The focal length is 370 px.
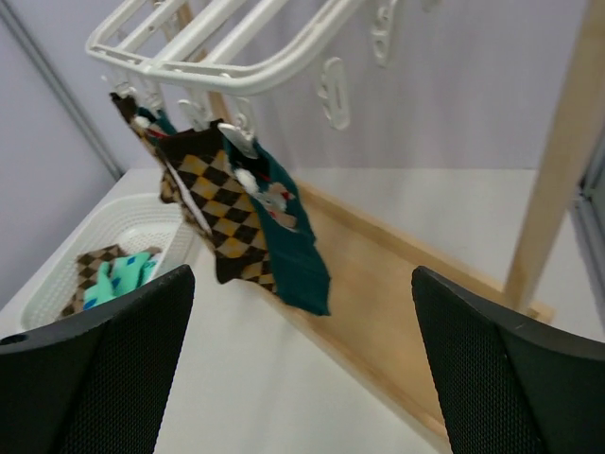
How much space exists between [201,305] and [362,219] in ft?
1.09

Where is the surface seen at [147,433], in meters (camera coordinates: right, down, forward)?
(-0.046, 0.059, 0.107)

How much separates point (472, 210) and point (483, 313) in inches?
26.05

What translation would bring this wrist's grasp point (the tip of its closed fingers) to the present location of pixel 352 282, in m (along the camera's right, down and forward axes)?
(0.078, 0.072, 0.482)

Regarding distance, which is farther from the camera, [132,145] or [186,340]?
[132,145]

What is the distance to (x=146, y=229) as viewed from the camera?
853 millimetres

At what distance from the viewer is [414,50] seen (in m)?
0.64

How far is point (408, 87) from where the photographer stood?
0.69m

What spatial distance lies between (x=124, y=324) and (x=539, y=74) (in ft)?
2.43

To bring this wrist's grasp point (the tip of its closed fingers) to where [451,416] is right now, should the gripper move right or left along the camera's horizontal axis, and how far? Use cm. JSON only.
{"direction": "right", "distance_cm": 4.4}

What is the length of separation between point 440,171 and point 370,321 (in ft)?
1.28

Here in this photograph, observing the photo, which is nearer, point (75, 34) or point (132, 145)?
point (75, 34)

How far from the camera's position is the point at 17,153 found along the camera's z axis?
85.0 centimetres

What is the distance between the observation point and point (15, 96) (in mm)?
838

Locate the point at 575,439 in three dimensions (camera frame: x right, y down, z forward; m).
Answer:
(0.046, 0.036, 0.063)

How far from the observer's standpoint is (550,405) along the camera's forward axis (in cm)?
6.5

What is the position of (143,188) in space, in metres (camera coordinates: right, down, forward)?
(-0.442, -0.111, 0.994)

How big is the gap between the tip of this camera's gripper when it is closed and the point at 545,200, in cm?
19.1

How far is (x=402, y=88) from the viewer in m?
0.70

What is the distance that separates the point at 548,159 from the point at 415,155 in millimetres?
586

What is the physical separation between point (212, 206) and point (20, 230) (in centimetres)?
75.0

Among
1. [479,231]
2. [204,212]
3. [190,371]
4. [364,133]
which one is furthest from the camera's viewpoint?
[364,133]

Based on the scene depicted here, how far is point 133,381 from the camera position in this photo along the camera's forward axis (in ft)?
0.32

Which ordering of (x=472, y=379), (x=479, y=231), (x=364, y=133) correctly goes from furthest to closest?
(x=364, y=133) → (x=479, y=231) → (x=472, y=379)

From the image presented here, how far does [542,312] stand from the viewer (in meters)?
0.48

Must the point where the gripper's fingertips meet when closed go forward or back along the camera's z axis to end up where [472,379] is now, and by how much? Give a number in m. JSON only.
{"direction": "back", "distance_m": 0.054}

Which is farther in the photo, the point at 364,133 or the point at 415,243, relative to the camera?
the point at 364,133
